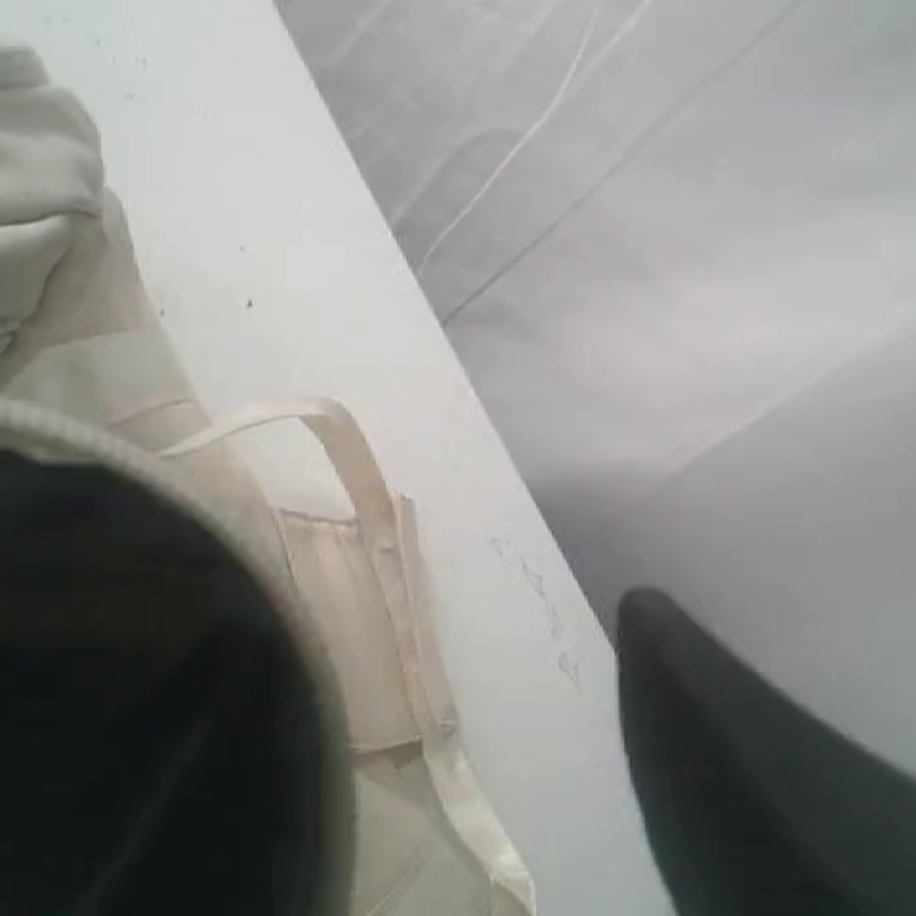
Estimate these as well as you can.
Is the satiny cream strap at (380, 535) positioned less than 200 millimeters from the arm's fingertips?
no
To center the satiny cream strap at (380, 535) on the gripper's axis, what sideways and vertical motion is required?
24 millimeters to the left; 133 millimeters down
